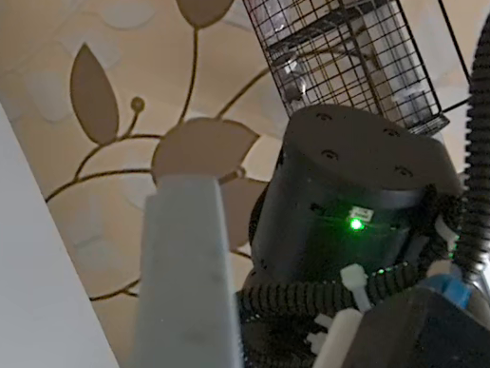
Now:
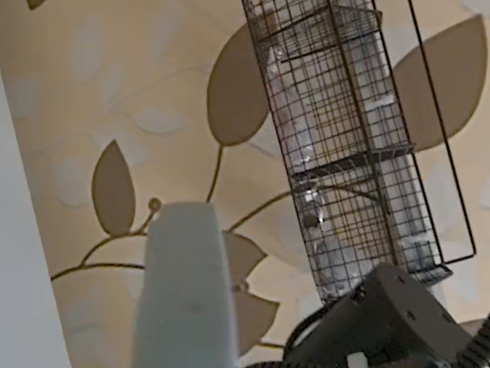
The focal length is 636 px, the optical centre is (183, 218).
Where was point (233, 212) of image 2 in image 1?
[218, 98]
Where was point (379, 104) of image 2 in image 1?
out of view
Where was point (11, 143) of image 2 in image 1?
out of view
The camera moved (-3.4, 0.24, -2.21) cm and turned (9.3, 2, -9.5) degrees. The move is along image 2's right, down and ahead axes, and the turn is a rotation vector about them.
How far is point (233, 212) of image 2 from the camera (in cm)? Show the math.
Match in image 1: (218, 98)
Lens distortion: small, but non-square pixels can throw off triangulation
Depth ≈ 75.4 cm
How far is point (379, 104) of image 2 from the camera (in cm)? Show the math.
Match in image 1: out of view, so can't triangulate
Depth ≈ 66.2 cm
